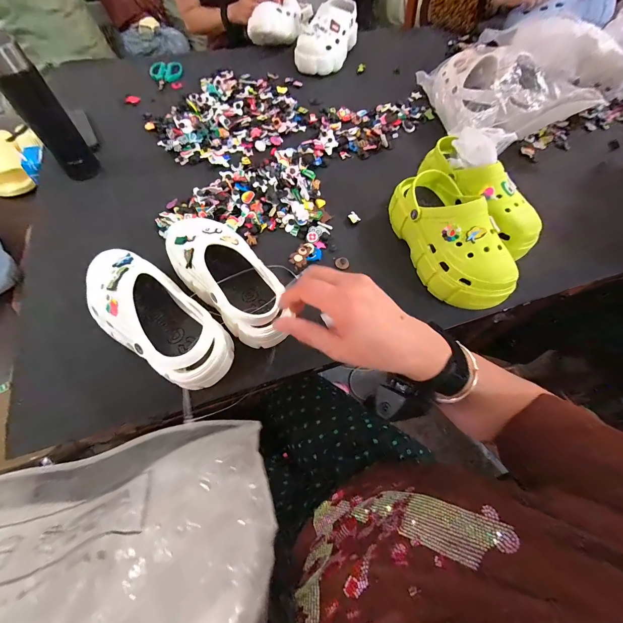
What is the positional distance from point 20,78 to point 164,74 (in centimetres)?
41.5

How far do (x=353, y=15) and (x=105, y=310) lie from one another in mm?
963

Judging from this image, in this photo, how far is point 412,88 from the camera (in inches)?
29.90

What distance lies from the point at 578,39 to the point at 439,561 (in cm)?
96.4

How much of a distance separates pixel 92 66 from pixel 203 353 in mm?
898

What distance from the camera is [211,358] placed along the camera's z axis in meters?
0.367

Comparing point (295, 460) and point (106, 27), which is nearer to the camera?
point (295, 460)

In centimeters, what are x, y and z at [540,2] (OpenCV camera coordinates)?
(61.4, -82.9, 77.3)

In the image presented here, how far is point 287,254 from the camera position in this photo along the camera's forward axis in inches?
20.33

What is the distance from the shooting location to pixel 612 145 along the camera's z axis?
70.9 cm

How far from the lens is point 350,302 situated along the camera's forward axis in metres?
0.232

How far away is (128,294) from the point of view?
0.360 meters

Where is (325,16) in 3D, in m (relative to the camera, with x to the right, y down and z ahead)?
(0.036, -0.760, 0.742)

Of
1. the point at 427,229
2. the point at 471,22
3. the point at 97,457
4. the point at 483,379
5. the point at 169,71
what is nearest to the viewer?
the point at 97,457

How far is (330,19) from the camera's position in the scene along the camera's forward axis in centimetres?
74.0

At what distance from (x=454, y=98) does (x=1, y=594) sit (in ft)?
3.085

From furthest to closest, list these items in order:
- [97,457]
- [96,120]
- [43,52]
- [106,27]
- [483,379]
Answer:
[106,27], [43,52], [96,120], [483,379], [97,457]

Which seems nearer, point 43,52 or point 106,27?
point 43,52

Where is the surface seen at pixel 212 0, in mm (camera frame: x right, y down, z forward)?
(-298, -936, 866)

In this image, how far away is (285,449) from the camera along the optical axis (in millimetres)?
553

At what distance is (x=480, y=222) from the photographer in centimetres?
42.5

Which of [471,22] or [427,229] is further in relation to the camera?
[471,22]

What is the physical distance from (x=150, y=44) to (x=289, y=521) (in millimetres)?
2481
